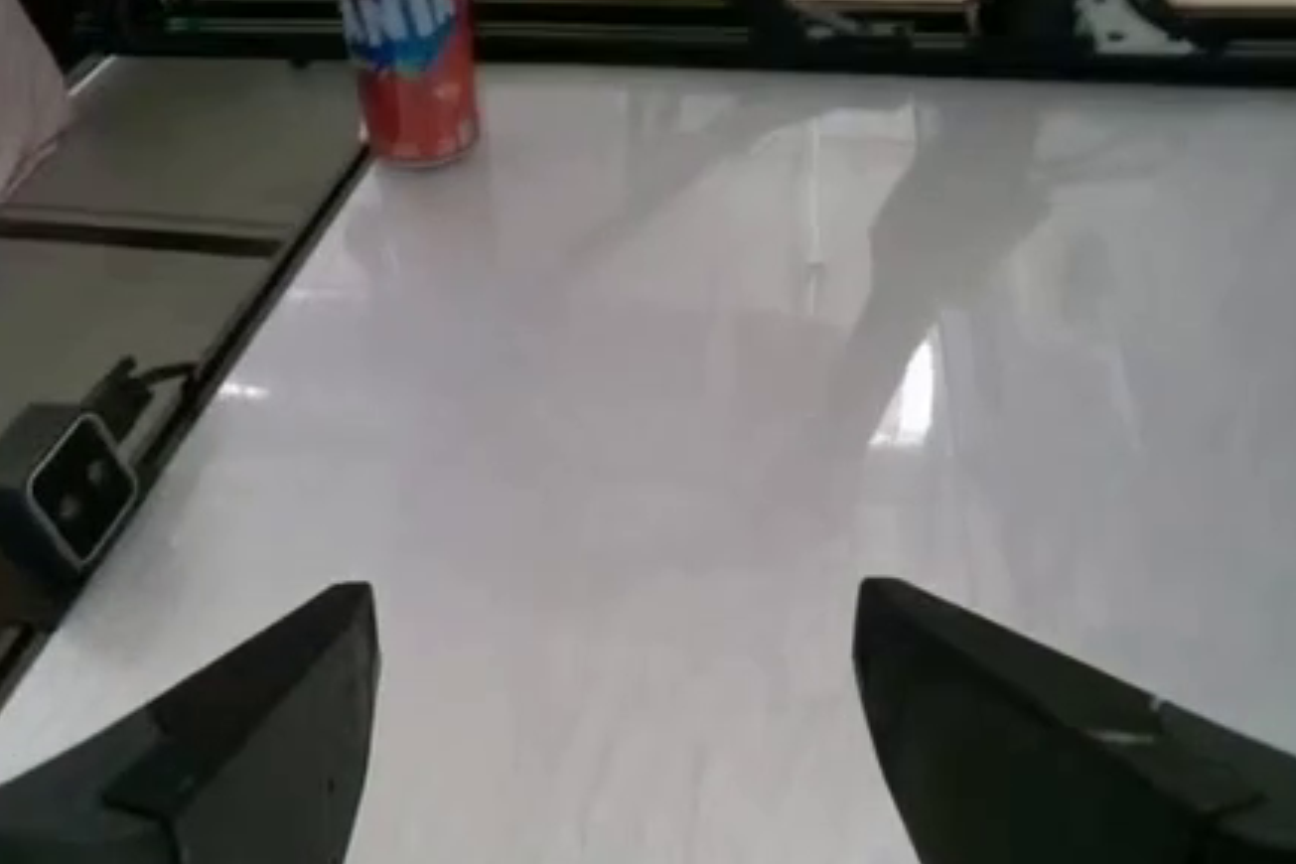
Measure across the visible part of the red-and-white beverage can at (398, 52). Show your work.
Actual size ~ 6.2 cm
Endpoints: (350, 56), (472, 46)
Apparent size = sqrt((472 - 350)**2 + (56 - 46)**2) = 122 px
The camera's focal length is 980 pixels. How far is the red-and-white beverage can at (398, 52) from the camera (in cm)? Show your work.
Distance = focal length * actual size / apparent size = 980 * 6.2 / 122 = 49.8 cm
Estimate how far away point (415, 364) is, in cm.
42.5
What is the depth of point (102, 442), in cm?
34.8
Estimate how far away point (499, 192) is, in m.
0.521
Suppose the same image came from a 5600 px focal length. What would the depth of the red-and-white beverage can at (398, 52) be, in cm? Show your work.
Distance = focal length * actual size / apparent size = 5600 * 6.2 / 122 = 284.6 cm
